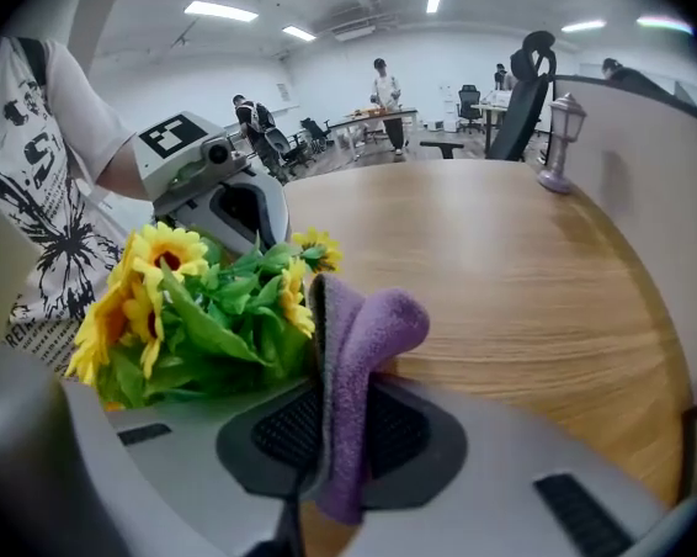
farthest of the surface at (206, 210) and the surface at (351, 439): The surface at (206, 210)
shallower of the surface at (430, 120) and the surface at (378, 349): The surface at (378, 349)
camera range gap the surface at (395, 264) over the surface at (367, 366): 13 cm
